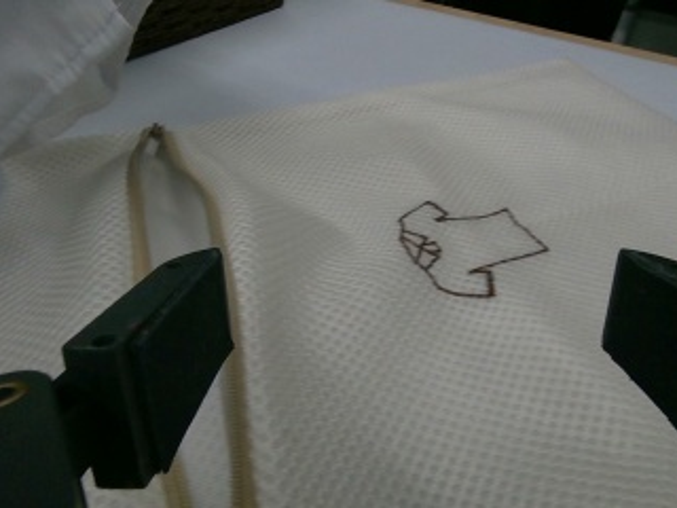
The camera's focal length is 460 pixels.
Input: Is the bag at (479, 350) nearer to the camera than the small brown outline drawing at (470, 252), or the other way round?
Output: The bag
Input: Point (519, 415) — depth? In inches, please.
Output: 5.7 in
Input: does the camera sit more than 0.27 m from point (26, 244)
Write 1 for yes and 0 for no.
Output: 0
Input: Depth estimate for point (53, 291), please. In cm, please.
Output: 18.3 cm
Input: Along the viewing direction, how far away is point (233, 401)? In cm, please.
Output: 14.7 cm
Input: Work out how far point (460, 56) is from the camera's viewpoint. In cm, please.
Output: 36.7 cm
